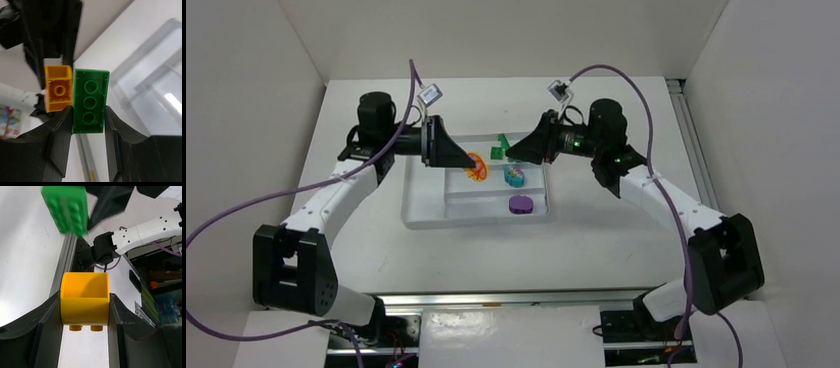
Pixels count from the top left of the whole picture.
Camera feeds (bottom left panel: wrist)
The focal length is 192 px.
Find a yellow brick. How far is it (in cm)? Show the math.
Pixel: (84, 302)
Edges: (60, 301), (109, 302)
Apparent span = sqrt((109 - 60)**2 + (302 - 301)**2) = 49 px
Real span ~ 3.2 cm
Depth = focal length * real span / apparent span = 192 * 3.2 / 49 = 12.5 cm
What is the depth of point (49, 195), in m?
0.138
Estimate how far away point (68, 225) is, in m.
0.169
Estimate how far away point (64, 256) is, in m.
0.607
